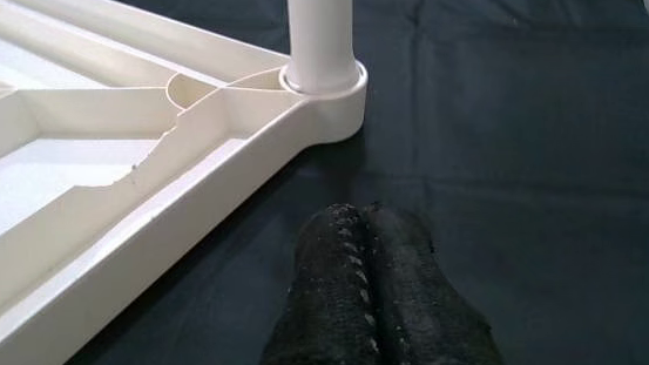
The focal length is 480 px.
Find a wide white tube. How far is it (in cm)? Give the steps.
Position in the image: (322, 68)
Endpoints: (288, 17), (350, 17)
Span in pixels = 350 - 288 = 62 px
Physical span ≈ 3.4 cm
Depth = focal length × physical span / span in pixels = 480 × 3.4 / 62 = 26.3 cm
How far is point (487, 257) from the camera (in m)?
0.24
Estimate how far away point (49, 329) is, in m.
0.18
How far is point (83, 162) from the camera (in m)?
0.29
